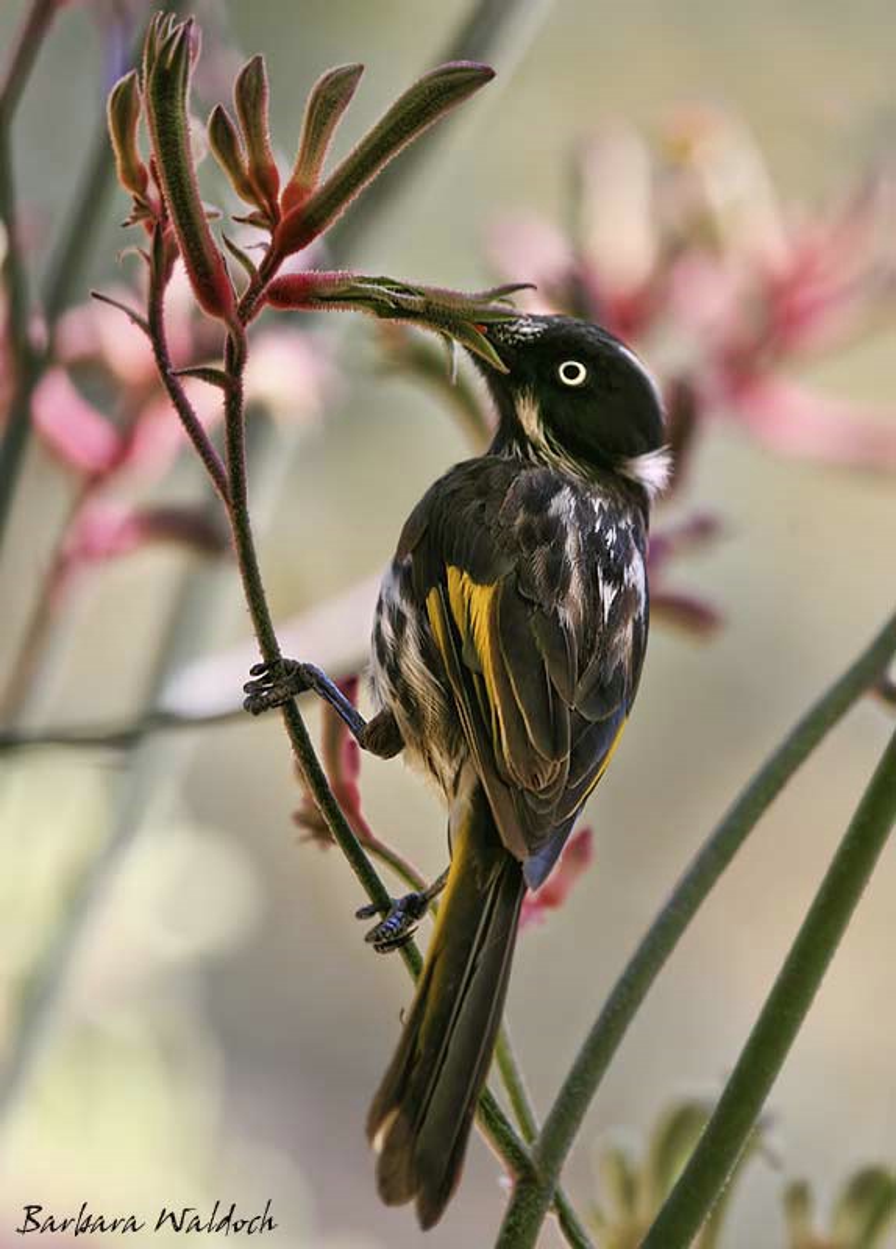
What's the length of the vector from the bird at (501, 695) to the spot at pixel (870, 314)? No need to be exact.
25 cm
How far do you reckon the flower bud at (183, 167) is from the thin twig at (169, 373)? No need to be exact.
3 cm
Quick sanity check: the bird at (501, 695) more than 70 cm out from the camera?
No
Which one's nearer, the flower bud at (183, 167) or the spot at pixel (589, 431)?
The flower bud at (183, 167)
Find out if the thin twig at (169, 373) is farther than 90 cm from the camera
No
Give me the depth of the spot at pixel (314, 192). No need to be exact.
44 cm
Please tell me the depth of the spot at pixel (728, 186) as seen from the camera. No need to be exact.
77 cm
